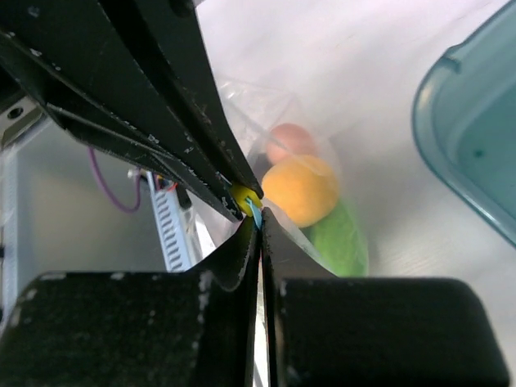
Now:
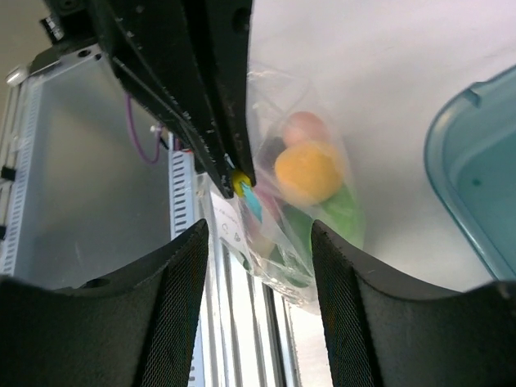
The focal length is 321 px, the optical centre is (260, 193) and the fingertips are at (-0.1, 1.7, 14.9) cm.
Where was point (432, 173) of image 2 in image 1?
[427, 154]
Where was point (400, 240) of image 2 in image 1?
[412, 239]
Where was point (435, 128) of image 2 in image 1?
[418, 107]
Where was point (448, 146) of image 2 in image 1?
[438, 122]
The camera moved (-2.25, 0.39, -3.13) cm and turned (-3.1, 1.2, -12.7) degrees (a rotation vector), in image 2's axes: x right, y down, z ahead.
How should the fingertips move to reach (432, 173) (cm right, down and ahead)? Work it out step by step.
Match in image 1: (427, 154)
Lens distortion: small
With the camera's turn undone = (427, 154) rotated by (3.1, -1.2, 12.7) degrees = (426, 174)
Parallax in x = 426 - 432 = -6 px, too small to triangulate
Depth ≈ 28.5 cm
Right of the camera = (x - centre x) * depth / focal length = (432 - 260) * 28.5 / 321 = 15.3 cm
Down from the camera = (y - centre y) * depth / focal length = (173 - 193) * 28.5 / 321 = -1.8 cm
From the fingertips = (right, down, depth) - fingertips = (15.3, -1.8, 28.5) - (-0.1, 1.7, 14.9) = (15.4, -3.5, 13.6) cm
Between the fingers? no
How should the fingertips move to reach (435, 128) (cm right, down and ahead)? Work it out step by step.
Match in image 1: (418, 107)
Lens distortion: small
With the camera's turn undone = (418, 107) rotated by (3.1, -1.2, 12.7) degrees = (429, 126)
Parallax in x = 429 - 435 = -6 px, too small to triangulate
Depth ≈ 29.5 cm
Right of the camera ≈ 16.3 cm
Down from the camera ≈ -6.0 cm
From the fingertips = (right, down, depth) - fingertips = (16.3, -6.0, 29.5) - (-0.1, 1.7, 14.9) = (16.4, -7.7, 14.6) cm
Between the fingers? no
